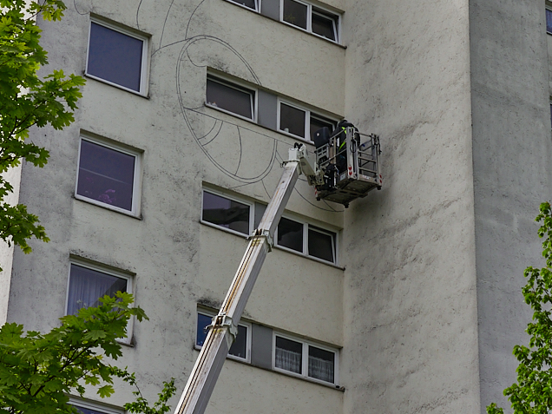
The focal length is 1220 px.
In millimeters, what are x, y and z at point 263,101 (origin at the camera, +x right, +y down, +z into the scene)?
(-268, -2273, 26246)

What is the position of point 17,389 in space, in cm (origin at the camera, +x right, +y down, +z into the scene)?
(-223, 158, 1057)

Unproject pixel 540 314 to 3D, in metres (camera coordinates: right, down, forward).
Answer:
(3.51, 1.42, 16.63)

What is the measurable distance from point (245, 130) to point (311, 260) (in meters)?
3.03

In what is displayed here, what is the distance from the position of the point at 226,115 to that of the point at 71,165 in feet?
13.9

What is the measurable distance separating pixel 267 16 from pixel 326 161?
12.4 ft

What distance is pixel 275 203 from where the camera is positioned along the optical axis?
23.8m

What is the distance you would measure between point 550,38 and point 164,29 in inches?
423

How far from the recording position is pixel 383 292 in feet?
81.5

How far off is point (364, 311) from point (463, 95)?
4.81 meters

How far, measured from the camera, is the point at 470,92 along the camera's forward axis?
24.6m

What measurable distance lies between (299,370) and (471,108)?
6200mm

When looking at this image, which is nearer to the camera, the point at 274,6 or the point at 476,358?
the point at 476,358

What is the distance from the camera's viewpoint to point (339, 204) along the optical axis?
2644 centimetres

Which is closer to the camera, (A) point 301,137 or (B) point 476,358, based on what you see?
(B) point 476,358

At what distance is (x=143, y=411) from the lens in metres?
16.8

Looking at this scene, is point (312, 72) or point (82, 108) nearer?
point (82, 108)

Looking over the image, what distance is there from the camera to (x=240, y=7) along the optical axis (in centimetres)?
2656

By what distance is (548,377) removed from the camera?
16.1 meters

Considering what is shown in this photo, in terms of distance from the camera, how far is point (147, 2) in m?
24.9

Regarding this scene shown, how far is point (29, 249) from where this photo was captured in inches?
515
